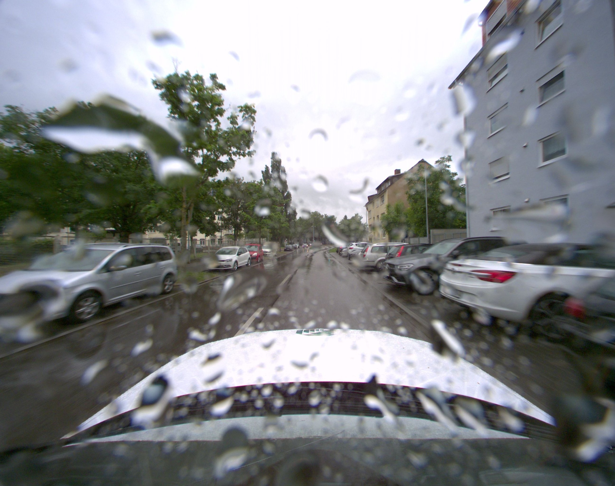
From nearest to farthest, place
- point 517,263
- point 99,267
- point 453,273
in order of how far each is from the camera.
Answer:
1. point 517,263
2. point 453,273
3. point 99,267

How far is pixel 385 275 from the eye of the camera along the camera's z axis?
25.2 feet

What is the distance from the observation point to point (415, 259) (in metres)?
6.73

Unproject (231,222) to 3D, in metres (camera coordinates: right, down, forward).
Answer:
(-12.91, -2.98, 36.93)

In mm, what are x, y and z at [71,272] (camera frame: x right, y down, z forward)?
(-5063, 645, 4840)

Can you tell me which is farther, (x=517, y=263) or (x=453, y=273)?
(x=453, y=273)

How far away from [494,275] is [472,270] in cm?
35

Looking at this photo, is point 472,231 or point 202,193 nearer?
point 202,193

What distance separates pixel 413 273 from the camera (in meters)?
6.05

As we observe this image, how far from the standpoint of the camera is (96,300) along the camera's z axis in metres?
5.06

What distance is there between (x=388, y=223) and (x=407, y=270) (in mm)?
25762

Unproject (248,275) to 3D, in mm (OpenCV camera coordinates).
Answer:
(-4429, 2322, 15974)

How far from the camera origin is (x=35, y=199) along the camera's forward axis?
1410 centimetres

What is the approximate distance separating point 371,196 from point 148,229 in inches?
1540

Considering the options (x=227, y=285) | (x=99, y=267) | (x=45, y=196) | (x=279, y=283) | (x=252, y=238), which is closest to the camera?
(x=99, y=267)

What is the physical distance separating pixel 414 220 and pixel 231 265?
1850cm

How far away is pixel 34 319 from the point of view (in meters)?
4.19

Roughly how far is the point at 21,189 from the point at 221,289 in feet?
39.4

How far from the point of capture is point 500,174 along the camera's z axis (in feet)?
42.7

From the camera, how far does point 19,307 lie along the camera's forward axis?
412 centimetres

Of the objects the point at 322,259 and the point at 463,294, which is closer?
the point at 463,294

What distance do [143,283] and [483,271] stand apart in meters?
8.03

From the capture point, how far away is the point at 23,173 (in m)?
13.4
